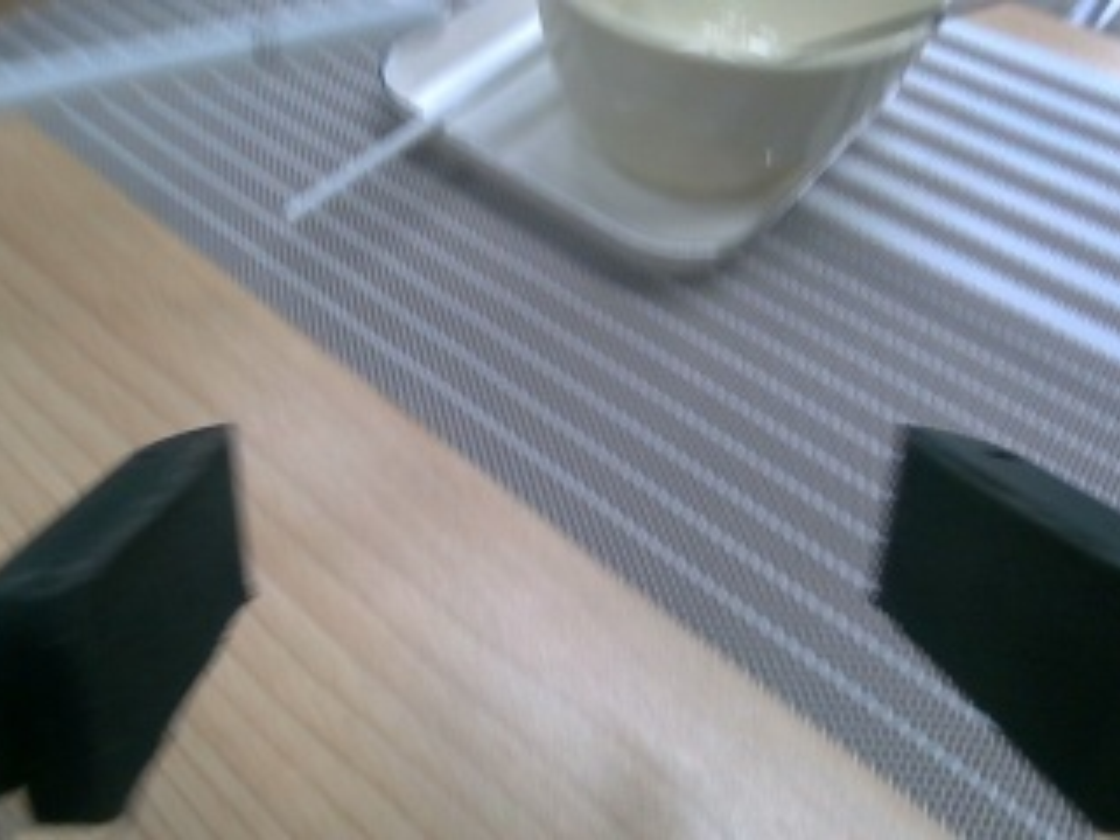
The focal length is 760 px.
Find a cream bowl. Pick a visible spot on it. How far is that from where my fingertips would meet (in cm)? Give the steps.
Where the fingertips would meet: pixel (552, 463), depth ~ 11.2 cm
Cream bowl: pixel (712, 113), depth ~ 20.9 cm
Forward = object depth - fingertip depth = 20.9 - 11.2 = 9.7 cm
Right of the fingertips ~ 5.2 cm
Down from the fingertips ~ -9.1 cm
Total distance = sqrt(forward**2 + right**2 + down**2) = sqrt(9.7**2 + 5.2**2 + (-9.1)**2) = 14.3 cm
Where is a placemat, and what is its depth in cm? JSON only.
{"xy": [985, 292], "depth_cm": 23.9}
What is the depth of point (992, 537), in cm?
7.5
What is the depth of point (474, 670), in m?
0.175
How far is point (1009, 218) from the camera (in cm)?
25.8
